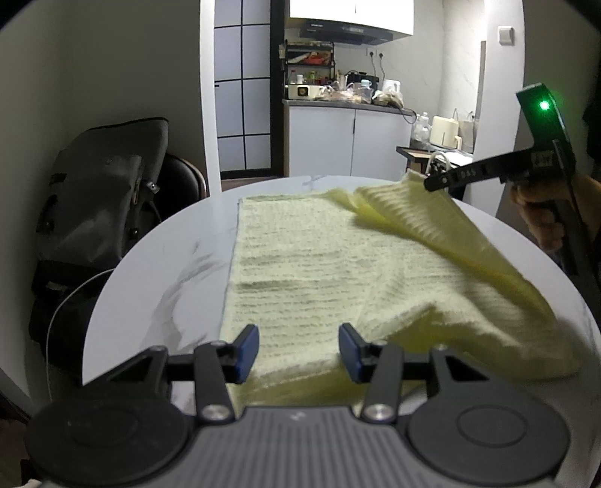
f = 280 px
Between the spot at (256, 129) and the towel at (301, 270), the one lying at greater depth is the spot at (256, 129).
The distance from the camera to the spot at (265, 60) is 188.8 cm.
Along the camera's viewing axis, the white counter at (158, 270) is 24.9 cm out.
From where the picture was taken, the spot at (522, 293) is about 20.2 cm away.
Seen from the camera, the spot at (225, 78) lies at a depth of 193.5 cm.
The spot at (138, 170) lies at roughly 54.5 cm from the camera.
